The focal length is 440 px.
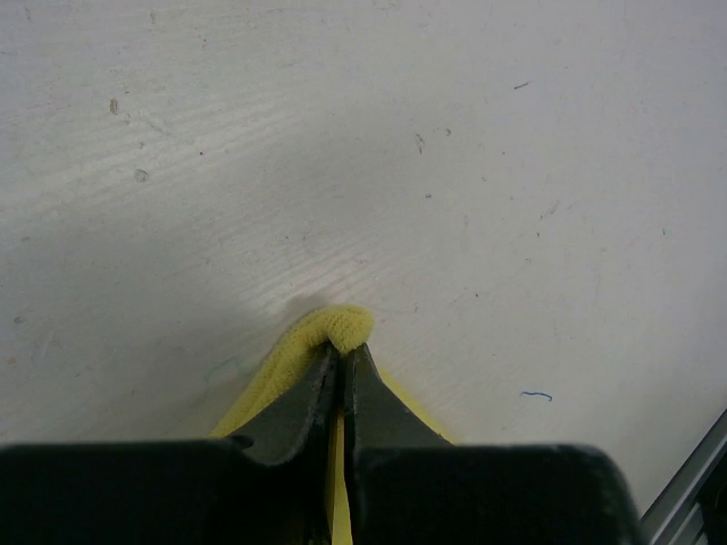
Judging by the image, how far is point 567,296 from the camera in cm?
22.1

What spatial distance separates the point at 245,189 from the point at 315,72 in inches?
1.80

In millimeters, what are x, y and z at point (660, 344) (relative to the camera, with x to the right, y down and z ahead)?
(179, 42, 271)

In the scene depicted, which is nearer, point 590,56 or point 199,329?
point 199,329

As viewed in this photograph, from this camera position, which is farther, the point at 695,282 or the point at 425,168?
the point at 695,282

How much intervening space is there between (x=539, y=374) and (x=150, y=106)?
0.20 meters

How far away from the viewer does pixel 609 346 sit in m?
0.24

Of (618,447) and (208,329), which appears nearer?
(208,329)

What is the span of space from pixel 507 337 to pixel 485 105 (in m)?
0.10

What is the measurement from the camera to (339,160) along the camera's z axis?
0.15m

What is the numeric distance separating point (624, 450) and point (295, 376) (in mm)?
220

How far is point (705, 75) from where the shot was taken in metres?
0.27

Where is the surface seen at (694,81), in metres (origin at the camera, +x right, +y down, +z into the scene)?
(0.197, -0.119, 0.267)

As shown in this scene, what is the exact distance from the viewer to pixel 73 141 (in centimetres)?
11.4

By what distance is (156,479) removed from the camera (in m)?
0.03

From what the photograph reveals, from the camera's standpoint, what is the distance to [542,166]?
20.4cm

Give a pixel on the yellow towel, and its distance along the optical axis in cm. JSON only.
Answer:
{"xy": [342, 325], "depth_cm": 14.9}

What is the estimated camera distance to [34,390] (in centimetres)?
11.4
